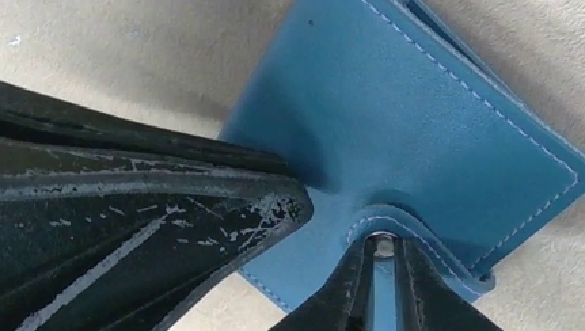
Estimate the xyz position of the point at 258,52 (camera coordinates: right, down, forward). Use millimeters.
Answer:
(-8, -30, 164)

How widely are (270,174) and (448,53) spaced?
0.052 m

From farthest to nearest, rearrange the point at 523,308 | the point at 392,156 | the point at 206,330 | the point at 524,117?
the point at 206,330, the point at 523,308, the point at 392,156, the point at 524,117

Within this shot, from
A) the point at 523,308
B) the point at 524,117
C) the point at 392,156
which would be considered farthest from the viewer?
the point at 523,308

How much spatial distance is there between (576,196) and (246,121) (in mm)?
85

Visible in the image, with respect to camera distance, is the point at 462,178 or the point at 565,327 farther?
the point at 565,327

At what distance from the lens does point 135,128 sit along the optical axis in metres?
0.139

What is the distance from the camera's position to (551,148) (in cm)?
11.9

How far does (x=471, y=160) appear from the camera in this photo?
0.130m

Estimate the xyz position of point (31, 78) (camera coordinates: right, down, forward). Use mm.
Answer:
(-89, -30, 223)

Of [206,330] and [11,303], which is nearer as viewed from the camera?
[11,303]

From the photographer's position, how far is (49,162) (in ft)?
0.384

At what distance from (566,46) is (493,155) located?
2.8 centimetres

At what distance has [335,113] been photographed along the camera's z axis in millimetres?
143

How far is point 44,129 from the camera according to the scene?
0.128m

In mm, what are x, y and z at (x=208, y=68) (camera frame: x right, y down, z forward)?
(-23, -28, 177)

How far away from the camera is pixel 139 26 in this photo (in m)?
0.183

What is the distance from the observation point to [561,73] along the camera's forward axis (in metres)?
0.122

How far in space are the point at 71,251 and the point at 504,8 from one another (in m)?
0.103

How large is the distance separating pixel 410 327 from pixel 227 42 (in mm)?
107

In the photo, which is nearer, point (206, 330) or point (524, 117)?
point (524, 117)

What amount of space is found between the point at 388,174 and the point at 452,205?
0.017 metres

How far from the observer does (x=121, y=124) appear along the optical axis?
139 mm
